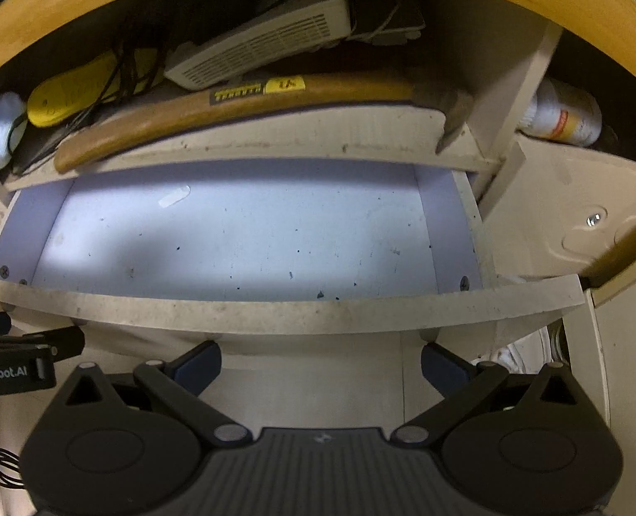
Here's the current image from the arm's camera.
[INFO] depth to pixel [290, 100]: 19.1 cm.
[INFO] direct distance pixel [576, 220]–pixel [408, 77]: 18.2 cm.
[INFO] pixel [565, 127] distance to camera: 18.0 cm.
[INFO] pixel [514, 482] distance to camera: 3.4 cm.
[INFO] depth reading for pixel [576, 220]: 19.4 cm.
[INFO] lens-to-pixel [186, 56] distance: 18.8 cm.
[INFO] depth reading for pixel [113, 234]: 25.7 cm.
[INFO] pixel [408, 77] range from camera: 20.0 cm.
